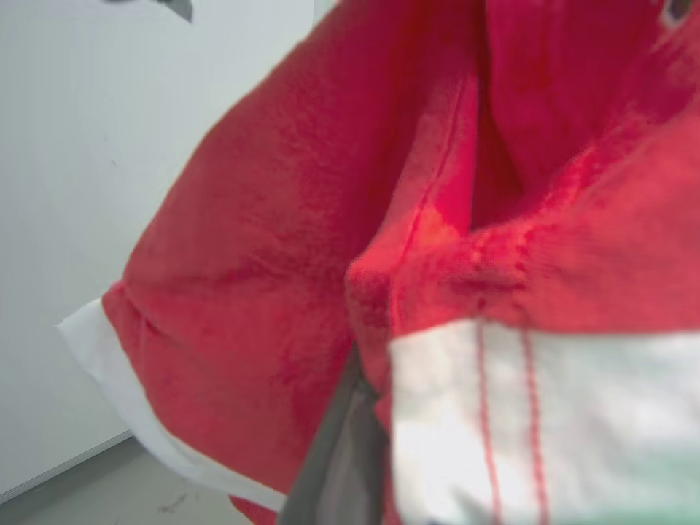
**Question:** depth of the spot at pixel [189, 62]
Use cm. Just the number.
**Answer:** 45.0

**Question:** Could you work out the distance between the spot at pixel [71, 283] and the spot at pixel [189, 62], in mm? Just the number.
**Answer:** 306

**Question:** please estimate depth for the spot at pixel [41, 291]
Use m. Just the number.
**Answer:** 0.445

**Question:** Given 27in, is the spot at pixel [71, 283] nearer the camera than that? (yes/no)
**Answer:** yes

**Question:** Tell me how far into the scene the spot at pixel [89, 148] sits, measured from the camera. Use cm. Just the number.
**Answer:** 41.9

